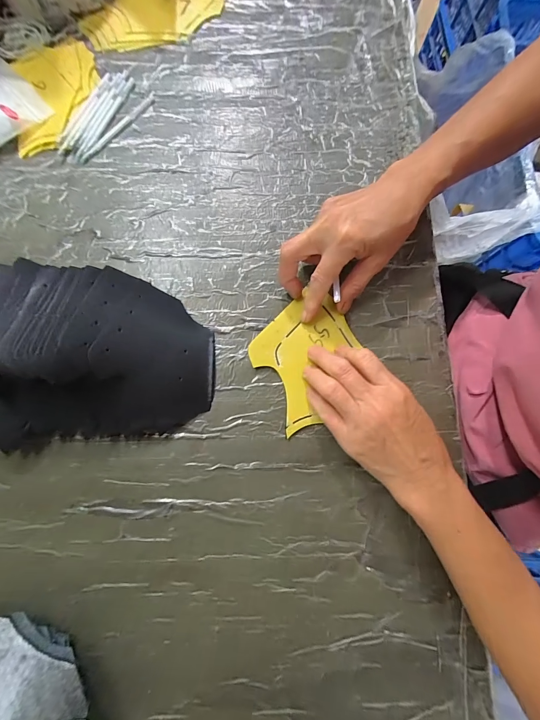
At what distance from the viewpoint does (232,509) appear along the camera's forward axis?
0.900 feet

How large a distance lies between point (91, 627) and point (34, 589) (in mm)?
59

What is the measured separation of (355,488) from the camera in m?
0.276

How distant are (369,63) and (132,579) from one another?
596 millimetres

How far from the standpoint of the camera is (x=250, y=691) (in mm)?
247

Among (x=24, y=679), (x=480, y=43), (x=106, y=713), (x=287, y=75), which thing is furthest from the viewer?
(x=480, y=43)

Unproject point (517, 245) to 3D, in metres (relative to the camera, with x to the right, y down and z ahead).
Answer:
(0.470, -0.217, 0.584)

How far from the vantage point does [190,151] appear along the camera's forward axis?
0.345 m

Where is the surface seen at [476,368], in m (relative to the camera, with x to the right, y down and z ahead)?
(0.218, 0.009, 0.324)

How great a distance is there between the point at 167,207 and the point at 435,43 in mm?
1403

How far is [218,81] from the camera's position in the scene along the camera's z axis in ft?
1.179

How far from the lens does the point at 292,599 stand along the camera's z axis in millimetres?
261

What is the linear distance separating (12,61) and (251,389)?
463 millimetres

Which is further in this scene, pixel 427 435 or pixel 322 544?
pixel 322 544

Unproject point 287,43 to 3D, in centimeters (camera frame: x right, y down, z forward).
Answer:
(2.1, -38.0, 36.9)

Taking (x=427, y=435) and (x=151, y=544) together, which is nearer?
(x=427, y=435)

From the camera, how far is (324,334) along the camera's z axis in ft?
0.996

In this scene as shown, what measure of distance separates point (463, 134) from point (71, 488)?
46.1cm

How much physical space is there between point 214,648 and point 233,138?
496mm

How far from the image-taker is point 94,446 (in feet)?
0.931

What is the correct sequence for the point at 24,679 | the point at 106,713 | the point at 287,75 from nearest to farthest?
1. the point at 24,679
2. the point at 106,713
3. the point at 287,75

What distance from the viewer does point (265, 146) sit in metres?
0.346

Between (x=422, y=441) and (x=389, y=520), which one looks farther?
(x=389, y=520)
